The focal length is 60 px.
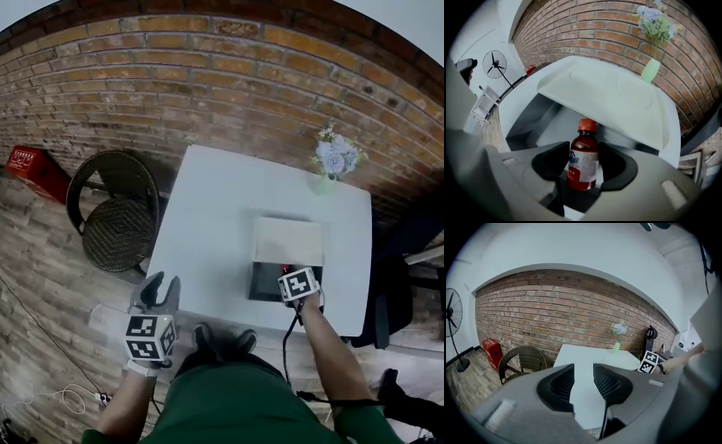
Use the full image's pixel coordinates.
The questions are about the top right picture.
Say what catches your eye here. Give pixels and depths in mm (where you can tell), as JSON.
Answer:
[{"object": "open box", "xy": [528, 116], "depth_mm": 112}, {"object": "lid", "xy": [605, 95]}, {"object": "bottle", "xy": [585, 161]}]

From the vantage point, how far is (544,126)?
14.6cm

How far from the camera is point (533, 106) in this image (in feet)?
0.381

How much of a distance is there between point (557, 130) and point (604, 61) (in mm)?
461

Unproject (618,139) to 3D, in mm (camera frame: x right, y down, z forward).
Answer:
(74, 64, 125)

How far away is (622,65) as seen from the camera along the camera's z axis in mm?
307

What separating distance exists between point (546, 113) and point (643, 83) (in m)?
0.400

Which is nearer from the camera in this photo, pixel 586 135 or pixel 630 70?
pixel 586 135

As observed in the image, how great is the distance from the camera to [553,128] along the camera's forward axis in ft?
0.474

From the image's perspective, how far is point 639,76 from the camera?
276 mm

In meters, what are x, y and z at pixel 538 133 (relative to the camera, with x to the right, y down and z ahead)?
(-0.112, 0.059, 0.136)

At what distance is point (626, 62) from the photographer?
280 mm

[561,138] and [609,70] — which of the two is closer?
[561,138]

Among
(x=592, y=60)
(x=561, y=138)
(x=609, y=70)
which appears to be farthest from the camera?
(x=592, y=60)

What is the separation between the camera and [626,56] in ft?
0.839

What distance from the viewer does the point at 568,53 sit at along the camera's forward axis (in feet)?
1.450

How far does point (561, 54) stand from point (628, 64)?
0.569m

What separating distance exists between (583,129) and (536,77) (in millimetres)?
366
